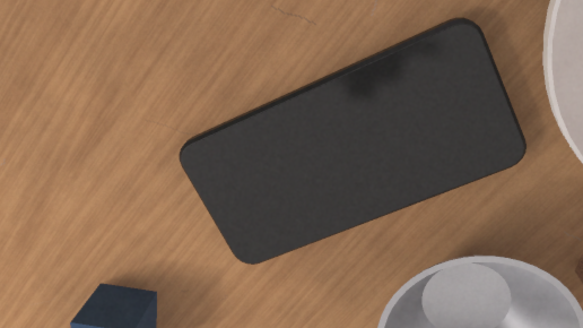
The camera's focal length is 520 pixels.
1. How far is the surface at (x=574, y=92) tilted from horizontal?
45 degrees.
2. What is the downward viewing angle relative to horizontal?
66 degrees.
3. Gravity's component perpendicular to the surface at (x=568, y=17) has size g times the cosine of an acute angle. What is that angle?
44 degrees.
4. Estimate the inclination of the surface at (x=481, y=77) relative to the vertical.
90 degrees.
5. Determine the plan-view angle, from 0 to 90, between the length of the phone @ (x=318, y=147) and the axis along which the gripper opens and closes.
26 degrees.
